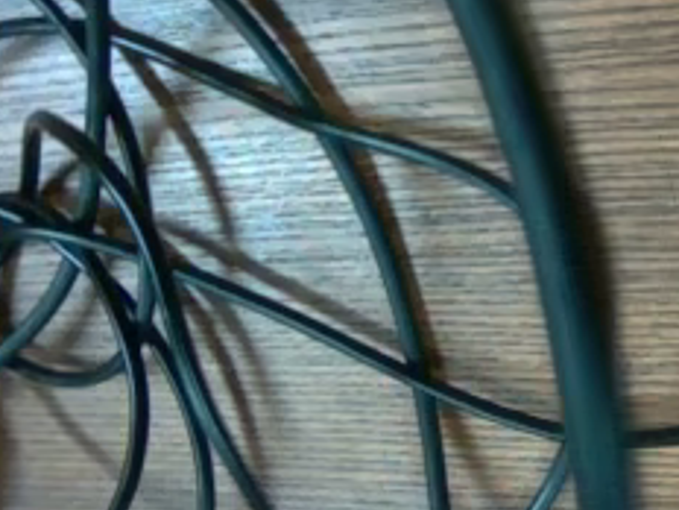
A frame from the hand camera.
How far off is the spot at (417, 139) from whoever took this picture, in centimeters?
About 17.9cm
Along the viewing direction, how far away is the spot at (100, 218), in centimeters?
About 21.6cm
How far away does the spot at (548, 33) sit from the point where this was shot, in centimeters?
About 16.4cm
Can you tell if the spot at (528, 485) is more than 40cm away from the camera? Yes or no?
No
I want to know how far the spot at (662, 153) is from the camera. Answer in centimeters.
About 15.8cm
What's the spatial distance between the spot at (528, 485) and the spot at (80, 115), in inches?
About 4.7in
